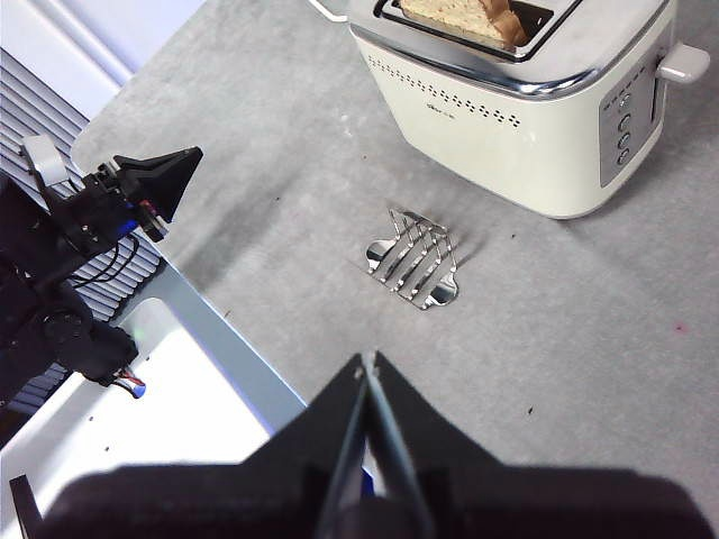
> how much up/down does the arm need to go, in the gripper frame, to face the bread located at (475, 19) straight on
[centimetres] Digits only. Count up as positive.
10.5
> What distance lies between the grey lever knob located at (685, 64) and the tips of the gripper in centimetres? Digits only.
35.5
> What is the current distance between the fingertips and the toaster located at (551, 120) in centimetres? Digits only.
29.0
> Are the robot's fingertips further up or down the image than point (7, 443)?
up
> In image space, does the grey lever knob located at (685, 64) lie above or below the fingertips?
above
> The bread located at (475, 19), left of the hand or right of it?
right
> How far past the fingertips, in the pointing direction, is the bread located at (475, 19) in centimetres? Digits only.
29.2
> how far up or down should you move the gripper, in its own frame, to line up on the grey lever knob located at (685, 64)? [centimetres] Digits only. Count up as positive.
7.6
